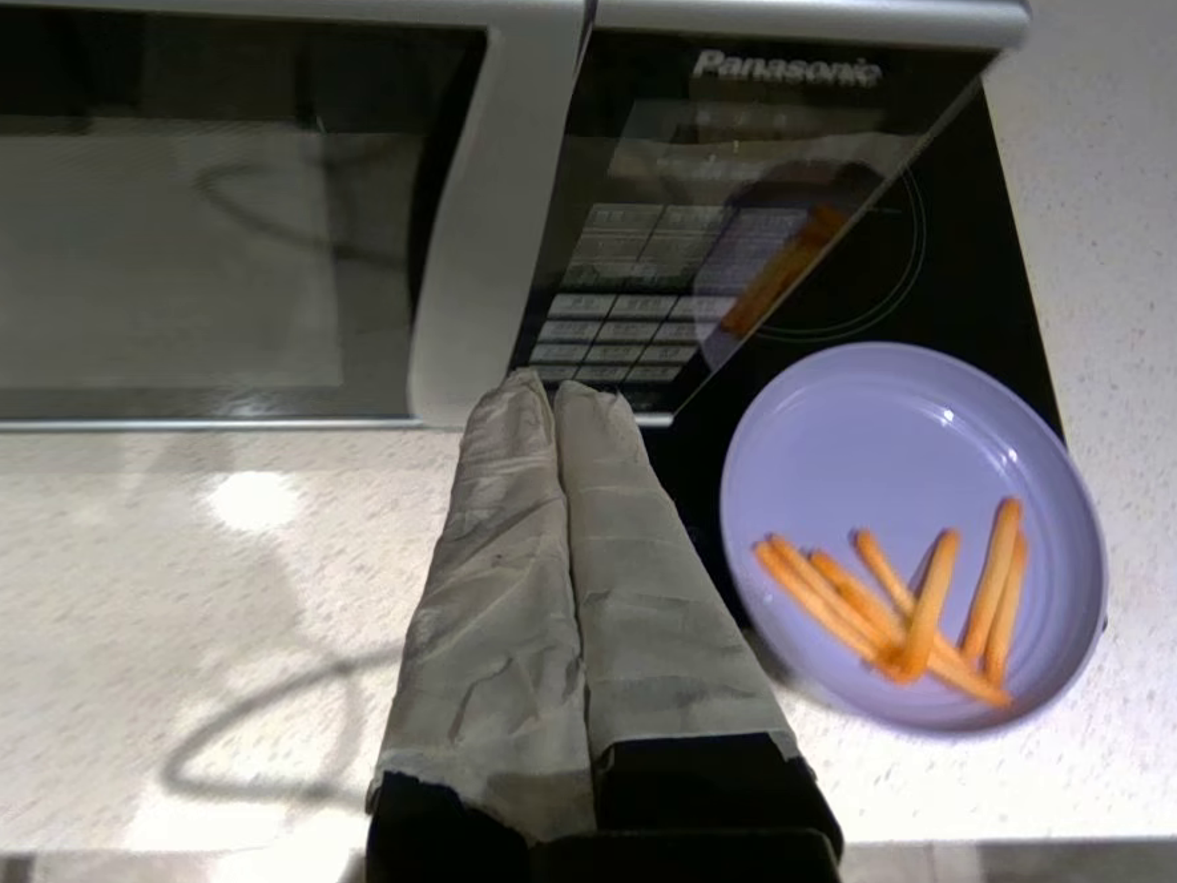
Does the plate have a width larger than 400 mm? Nope.
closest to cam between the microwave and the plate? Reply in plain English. The microwave is nearer.
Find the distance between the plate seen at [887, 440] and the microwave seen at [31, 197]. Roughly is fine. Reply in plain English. Straight line: 417 mm.
